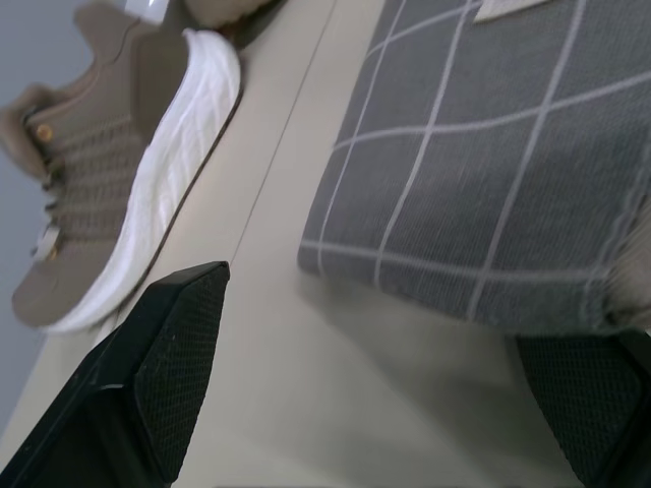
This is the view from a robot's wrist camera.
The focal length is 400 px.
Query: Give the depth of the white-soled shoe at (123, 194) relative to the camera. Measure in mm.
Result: ~280 mm
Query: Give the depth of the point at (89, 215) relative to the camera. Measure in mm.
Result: ~278 mm
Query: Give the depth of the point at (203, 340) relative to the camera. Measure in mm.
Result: ~85 mm
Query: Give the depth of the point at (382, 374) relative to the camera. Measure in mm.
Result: ~114 mm
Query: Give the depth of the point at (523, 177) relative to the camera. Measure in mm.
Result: ~72 mm
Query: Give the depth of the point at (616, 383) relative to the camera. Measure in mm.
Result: ~63 mm
